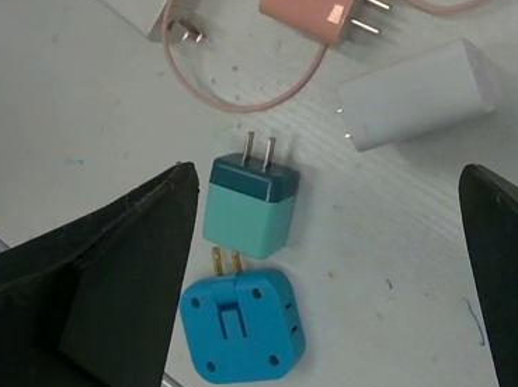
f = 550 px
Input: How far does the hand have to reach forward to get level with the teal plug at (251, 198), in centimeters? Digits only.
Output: 6.1
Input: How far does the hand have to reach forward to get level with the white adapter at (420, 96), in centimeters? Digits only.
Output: 6.4
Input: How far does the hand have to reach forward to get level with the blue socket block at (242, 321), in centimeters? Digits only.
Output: 2.0
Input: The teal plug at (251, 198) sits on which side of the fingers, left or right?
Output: left
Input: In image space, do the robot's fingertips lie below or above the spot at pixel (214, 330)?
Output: above
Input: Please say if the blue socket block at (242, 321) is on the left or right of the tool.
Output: left
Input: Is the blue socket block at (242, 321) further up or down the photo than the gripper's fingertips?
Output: down
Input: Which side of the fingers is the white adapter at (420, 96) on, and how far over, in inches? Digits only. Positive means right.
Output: 1.4
